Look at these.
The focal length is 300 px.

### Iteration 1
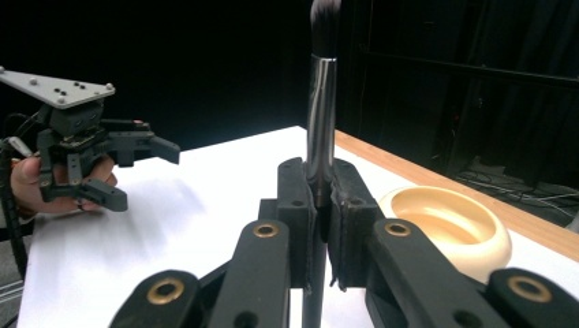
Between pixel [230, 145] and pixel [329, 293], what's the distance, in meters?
0.386 metres

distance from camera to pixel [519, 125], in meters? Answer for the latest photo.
1.699 metres


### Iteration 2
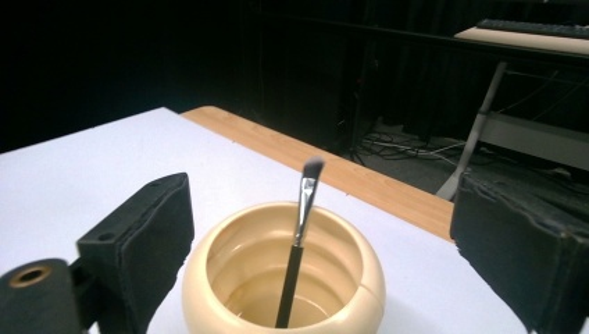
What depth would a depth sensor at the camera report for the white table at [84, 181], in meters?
0.361 metres

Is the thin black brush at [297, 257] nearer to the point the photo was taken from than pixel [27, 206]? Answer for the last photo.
Yes

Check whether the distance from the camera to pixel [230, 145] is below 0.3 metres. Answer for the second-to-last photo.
No

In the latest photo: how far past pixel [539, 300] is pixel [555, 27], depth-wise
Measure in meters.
0.993 metres

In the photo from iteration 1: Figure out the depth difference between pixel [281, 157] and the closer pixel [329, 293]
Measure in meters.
0.267 metres

